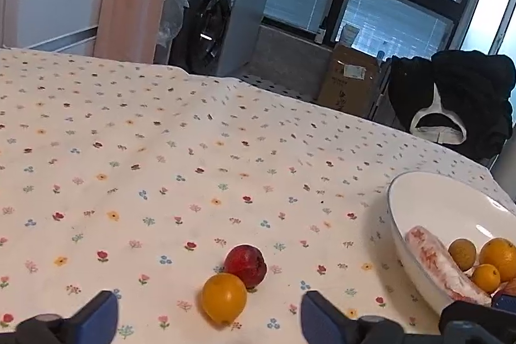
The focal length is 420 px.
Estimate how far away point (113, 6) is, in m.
1.071
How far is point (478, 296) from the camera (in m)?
0.249
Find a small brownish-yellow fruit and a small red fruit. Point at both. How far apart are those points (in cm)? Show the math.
Small brownish-yellow fruit: pixel (461, 251), depth: about 28.7 cm
Small red fruit: pixel (244, 261), depth: about 23.3 cm
Offset across the image: about 18.1 cm
Depth offset = 28.7 - 23.3 = 5.4 cm
Total distance = sqrt(offset across the image^2 + depth offset^2) = sqrt(18.1^2 + 5.4^2) = 18.9 cm
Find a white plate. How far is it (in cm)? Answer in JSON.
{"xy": [439, 203], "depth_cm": 34.2}
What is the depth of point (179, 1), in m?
1.375
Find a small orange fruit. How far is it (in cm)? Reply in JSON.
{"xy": [499, 251], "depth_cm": 28.4}
